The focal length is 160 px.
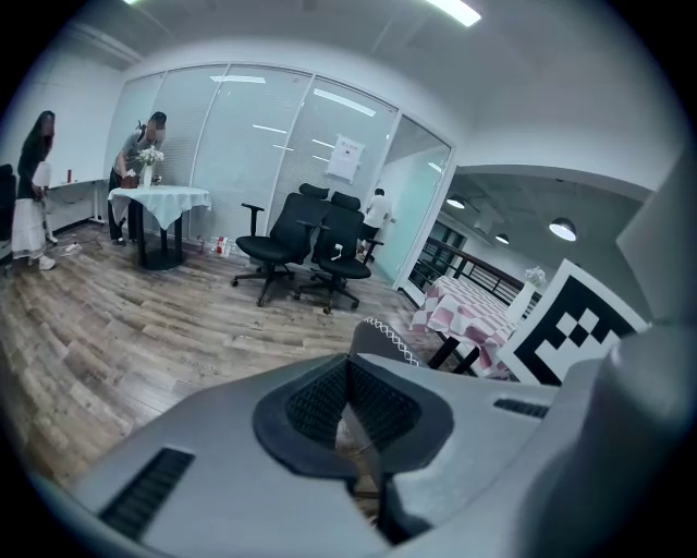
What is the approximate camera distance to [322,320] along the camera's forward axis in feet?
4.625

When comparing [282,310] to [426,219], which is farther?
[426,219]

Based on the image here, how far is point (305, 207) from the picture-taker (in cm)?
160.7

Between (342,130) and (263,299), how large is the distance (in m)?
2.002

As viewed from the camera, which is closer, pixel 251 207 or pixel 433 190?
pixel 251 207

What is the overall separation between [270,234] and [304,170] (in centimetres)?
82.3

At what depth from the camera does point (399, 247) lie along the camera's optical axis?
271.4 centimetres

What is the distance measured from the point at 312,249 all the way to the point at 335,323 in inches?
31.80

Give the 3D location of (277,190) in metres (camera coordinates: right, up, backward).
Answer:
(-0.810, 0.994, -1.682)

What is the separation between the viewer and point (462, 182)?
4.250 m

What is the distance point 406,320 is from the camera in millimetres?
1877

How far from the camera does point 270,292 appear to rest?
150.1cm

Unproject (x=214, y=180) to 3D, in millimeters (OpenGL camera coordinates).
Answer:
(-1549, 1118, -1435)

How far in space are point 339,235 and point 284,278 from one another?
765 millimetres

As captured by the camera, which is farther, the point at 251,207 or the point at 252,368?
the point at 251,207

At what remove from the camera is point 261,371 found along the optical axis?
82.6cm

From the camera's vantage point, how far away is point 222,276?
56.89 inches

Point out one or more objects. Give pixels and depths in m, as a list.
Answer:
- checked table [472, 311]: 0.605 m
